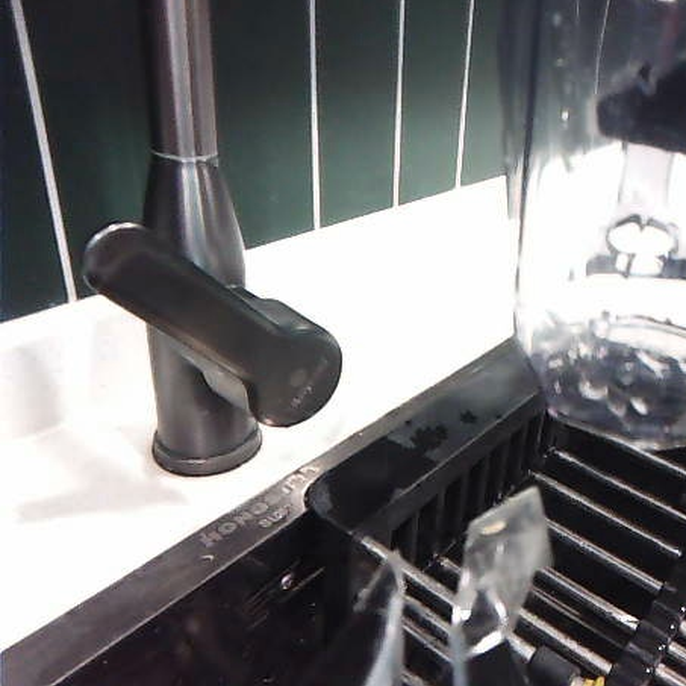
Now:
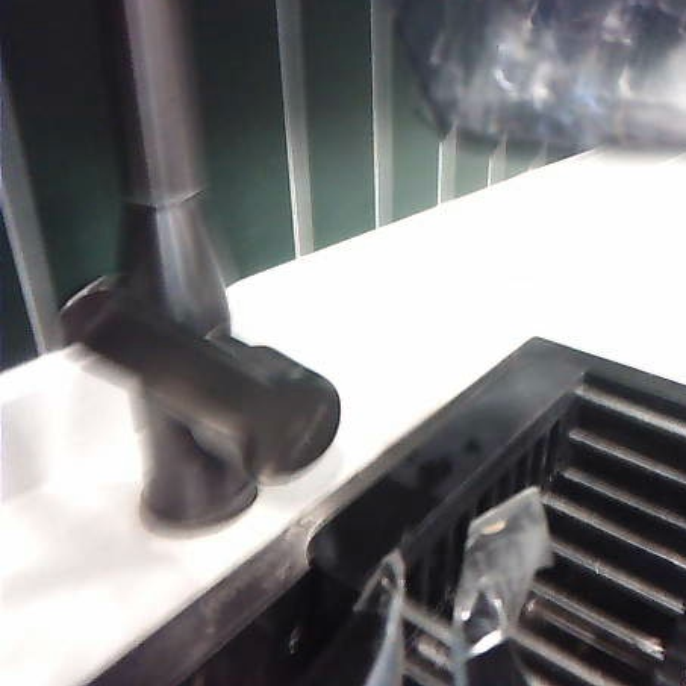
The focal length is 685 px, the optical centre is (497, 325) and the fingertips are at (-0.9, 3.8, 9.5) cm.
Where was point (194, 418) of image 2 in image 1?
[206, 358]
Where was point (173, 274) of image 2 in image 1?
[194, 225]
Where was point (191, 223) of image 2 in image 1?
[214, 179]
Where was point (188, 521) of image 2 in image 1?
[196, 461]
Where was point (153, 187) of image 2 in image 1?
[180, 144]
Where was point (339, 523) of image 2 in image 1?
[337, 473]
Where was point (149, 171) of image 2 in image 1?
[177, 130]
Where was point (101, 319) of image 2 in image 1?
[125, 257]
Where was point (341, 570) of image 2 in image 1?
[335, 514]
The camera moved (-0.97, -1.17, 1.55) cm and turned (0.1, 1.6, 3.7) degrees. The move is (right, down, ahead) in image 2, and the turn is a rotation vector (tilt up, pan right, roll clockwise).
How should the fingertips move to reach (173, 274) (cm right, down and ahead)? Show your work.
Match in image 1: (194, 225)
Lens distortion: small
Without the rotation = (194, 225) rotated by (-0.1, -1.6, -3.7) degrees = (165, 246)
Shift in y = 246 - 274 = -28 px
Pixels from centre = 246 - 325 = -79 px
Depth = (focal length * move down - pixels from centre * move ahead) / shift = (685 * (-1.17) - (-79) * 1.55) / (-28) = (-801.45 - (-122.45)) / (-28) = -679 / (-28) = 24.2 cm
Right of the camera = (x - centre x) * depth / focal length = (173 - 497) * 24.2 / 685 = -11.4 cm
Down from the camera = (y - centre y) * depth / focal length = (274 - 325) * 24.2 / 685 = -1.8 cm
Offset = (right, down, depth) - fingertips = (-11.4, -1.8, 24.2) - (-0.9, 3.8, 9.5) = (-10.5, -5.6, 14.7) cm
Between the fingers? no
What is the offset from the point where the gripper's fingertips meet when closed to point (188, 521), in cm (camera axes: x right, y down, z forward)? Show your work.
Match in image 1: (196, 461)
Lens distortion: small
Without the rotation = (196, 461) rotated by (-0.1, -1.6, -3.7) degrees = (182, 484)
Shift in y = 484 - 521 = -37 px
Pixels from centre = 484 - 325 = 159 px
Depth = (focal length * move down - pixels from centre * move ahead) / shift = (685 * (-1.17) - 159 * 1.55) / (-37) = (-801.45 - 246.45) / (-37) = -1047.9 / (-37) = 28.3 cm
Right of the camera = (x - centre x) * depth / focal length = (188 - 497) * 28.3 / 685 = -12.8 cm
Down from the camera = (y - centre y) * depth / focal length = (521 - 325) * 28.3 / 685 = 8.1 cm
Offset = (right, down, depth) - fingertips = (-12.8, 8.1, 28.3) - (-0.9, 3.8, 9.5) = (-11.9, 4.3, 18.8) cm
Between the fingers? no
